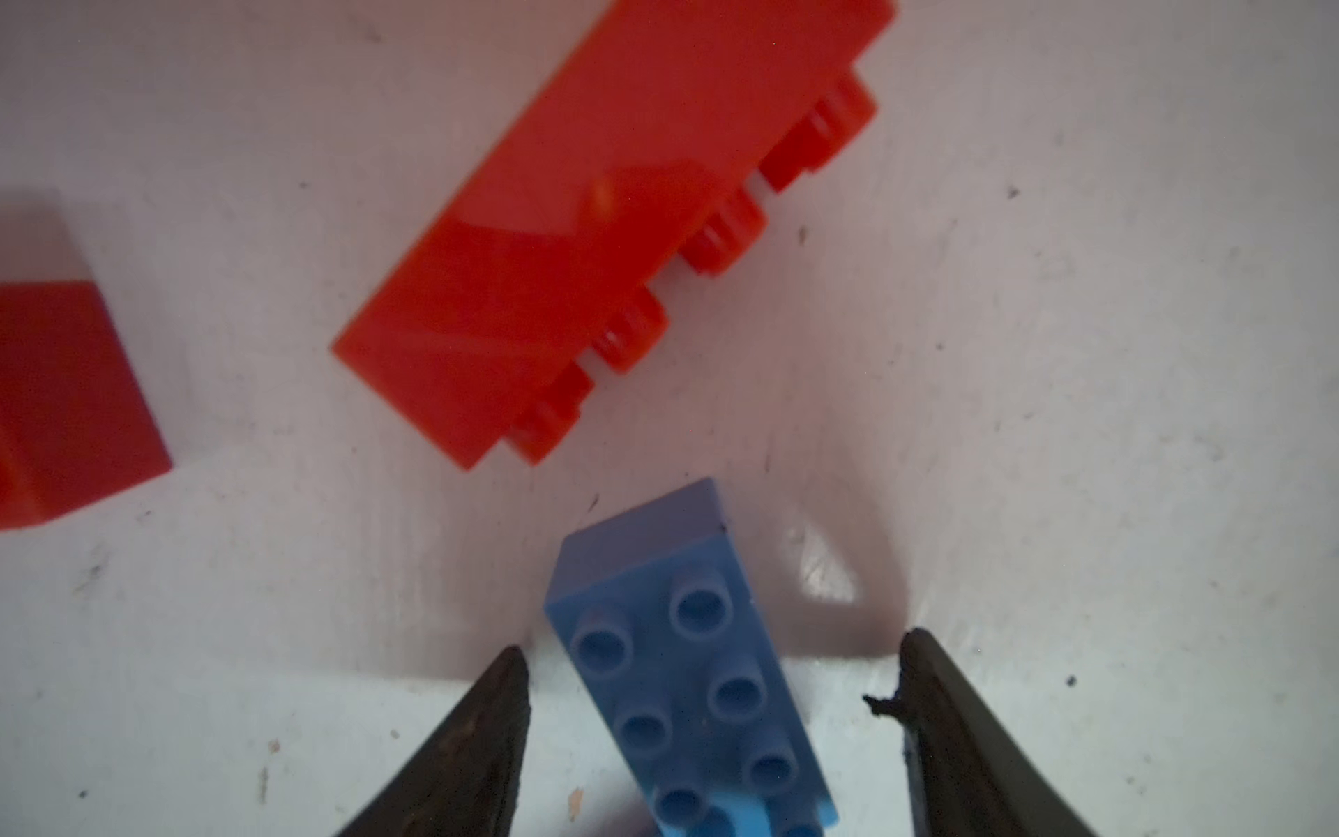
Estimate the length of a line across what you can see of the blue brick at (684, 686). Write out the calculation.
Physical size ≈ 3.0 cm
Opposite edges: (603, 717), (775, 653)
Size in pixels = √((775 − 603)² + (717 − 653)²) = 184 px
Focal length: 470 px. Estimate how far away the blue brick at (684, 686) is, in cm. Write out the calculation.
Depth = focal length × physical size ÷ size in pixels = 470 × 3.0 ÷ 184 = 7.7 cm
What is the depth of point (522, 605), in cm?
9.6
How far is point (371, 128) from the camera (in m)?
0.07
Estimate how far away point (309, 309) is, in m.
0.08
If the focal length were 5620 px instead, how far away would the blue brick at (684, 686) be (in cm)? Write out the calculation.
Depth = focal length × physical size ÷ size in pixels = 5620 × 3.0 ÷ 184 = 91.6 cm
